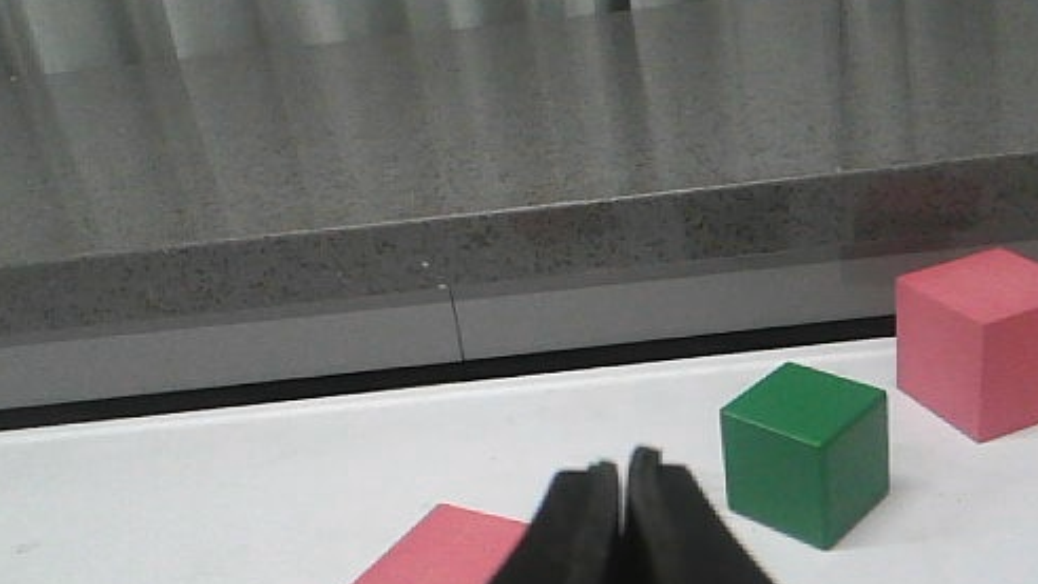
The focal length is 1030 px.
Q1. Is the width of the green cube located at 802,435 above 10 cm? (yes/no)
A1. No

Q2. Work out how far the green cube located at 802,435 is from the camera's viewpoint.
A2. Roughly 39.1 cm

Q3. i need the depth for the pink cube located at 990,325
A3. Roughly 43.5 cm

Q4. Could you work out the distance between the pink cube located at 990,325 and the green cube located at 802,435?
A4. Roughly 10.5 cm

